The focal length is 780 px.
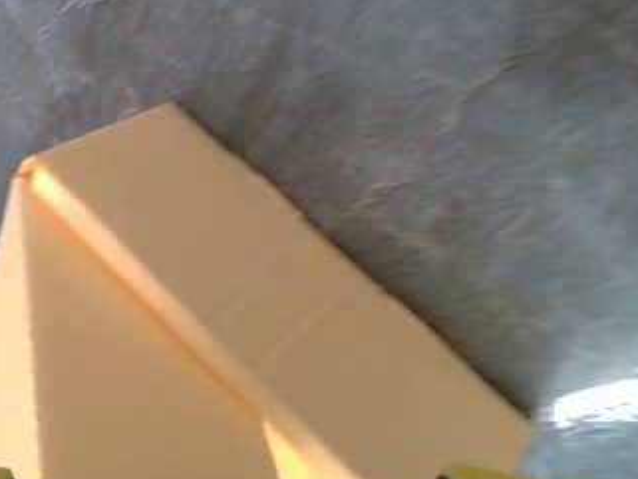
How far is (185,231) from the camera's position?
0.148 meters

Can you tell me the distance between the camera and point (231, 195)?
0.525ft

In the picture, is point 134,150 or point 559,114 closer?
point 559,114

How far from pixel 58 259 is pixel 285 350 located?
0.044 m

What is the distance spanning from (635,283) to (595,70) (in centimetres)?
3.7

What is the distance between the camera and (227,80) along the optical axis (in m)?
0.159

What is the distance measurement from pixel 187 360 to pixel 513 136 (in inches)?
2.67

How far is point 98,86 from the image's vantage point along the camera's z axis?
179mm

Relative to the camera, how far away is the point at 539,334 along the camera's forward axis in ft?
0.490

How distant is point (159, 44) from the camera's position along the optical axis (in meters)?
0.164

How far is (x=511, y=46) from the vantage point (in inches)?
4.99

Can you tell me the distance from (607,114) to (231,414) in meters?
0.078

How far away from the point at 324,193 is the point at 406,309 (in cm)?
2.9

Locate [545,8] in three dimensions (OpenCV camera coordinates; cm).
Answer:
(3.4, -3.5, 12.1)

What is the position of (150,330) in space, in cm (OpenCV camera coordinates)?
(-3.0, 1.6, 13.8)

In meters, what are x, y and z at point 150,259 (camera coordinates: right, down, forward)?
(-0.031, 0.004, 0.140)

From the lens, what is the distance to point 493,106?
0.436 feet

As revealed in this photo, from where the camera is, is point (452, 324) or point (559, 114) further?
point (452, 324)

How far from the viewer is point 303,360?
14.2 centimetres

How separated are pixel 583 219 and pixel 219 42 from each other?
0.250ft
